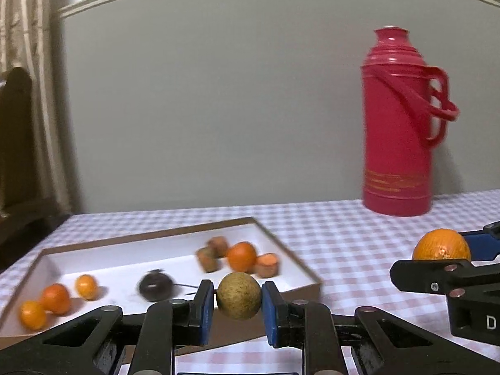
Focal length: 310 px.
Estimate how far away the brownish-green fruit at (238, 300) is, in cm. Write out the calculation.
Real span ≈ 2.3 cm
Edge pixels: (238, 272), (238, 319)
Apparent span = 319 - 272 = 47 px
Depth = focal length * real span / apparent span = 310 * 2.3 / 47 = 15.2 cm
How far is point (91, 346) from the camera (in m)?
0.07
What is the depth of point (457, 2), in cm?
50.2
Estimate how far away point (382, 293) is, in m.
0.32
